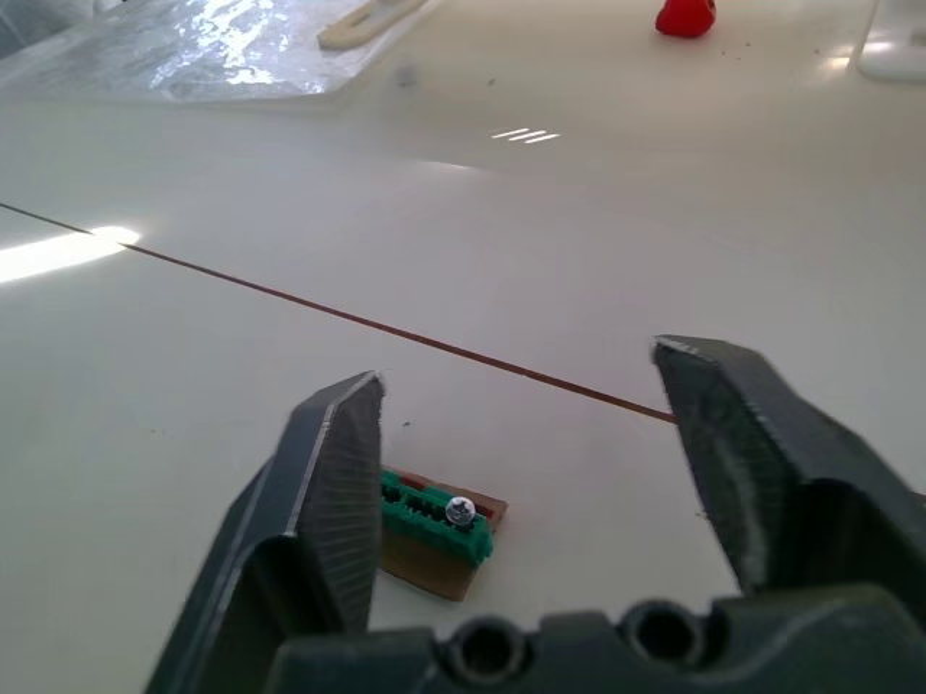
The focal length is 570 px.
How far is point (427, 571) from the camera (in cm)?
14.5
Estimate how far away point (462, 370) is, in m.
0.192
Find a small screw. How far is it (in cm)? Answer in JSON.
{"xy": [460, 509], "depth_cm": 14.3}
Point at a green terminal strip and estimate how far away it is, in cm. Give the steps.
Location: (413, 512)
Edge pixels: (424, 541), (445, 491)
Span in pixels = √((445 − 424)² + (541 − 491)²) = 54 px
True span ≈ 1.4 cm
Distance from the camera = focal length × true span ÷ span in pixels = 570 × 1.4 ÷ 54 = 14.8 cm
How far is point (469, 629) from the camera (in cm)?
6.4
